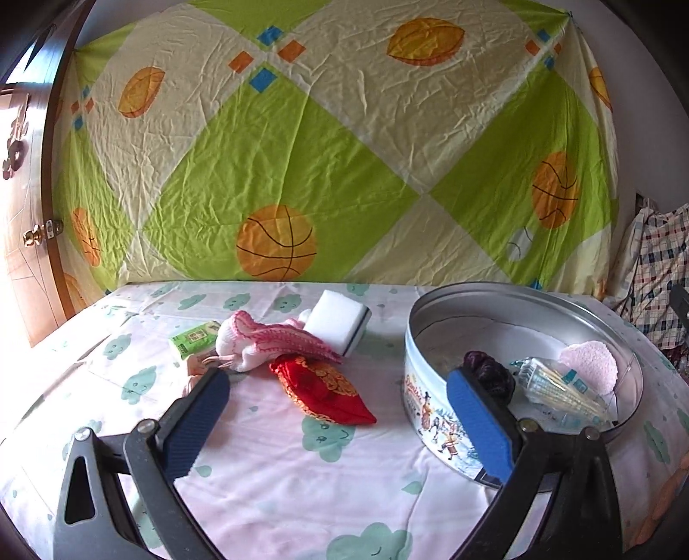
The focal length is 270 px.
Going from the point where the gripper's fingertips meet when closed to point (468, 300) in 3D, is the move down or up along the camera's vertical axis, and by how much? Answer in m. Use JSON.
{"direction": "up", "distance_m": 0.026}

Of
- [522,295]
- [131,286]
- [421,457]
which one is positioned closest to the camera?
[421,457]

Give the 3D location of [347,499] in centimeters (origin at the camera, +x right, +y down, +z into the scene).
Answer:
(0.7, 13.6, 13.6)

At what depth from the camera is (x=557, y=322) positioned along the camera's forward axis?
270 millimetres

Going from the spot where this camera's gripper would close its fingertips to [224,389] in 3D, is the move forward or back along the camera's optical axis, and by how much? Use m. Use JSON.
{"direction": "back", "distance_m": 0.030}

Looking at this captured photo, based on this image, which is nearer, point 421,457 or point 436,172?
point 421,457

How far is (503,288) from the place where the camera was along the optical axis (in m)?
0.310

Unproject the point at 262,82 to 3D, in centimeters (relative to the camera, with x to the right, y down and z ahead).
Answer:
(-12.2, -35.0, 31.7)

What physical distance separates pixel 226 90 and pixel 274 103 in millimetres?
99

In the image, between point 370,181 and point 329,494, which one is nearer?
point 329,494

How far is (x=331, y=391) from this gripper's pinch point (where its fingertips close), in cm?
6.7

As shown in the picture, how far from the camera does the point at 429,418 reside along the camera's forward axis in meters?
0.169

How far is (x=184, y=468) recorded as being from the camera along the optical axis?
6.2 centimetres

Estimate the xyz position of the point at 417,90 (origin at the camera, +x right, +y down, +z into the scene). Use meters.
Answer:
(0.128, -0.324, 0.312)

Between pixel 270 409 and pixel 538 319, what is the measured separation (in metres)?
0.363

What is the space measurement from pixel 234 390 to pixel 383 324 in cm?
21.1

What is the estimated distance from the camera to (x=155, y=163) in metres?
0.377

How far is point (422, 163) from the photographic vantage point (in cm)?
36.6

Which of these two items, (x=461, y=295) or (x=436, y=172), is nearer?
(x=461, y=295)

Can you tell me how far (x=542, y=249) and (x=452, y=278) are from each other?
215mm

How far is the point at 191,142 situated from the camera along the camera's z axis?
0.362 m

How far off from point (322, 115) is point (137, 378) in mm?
447

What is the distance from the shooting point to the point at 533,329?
0.991 feet

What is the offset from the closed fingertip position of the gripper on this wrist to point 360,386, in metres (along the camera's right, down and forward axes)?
(0.023, 0.055, 0.116)

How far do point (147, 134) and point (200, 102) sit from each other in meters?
0.138

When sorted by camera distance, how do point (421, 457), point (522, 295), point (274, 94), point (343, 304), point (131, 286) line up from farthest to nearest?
point (131, 286) > point (274, 94) > point (522, 295) > point (343, 304) > point (421, 457)

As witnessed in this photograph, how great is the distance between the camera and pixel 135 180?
0.390m
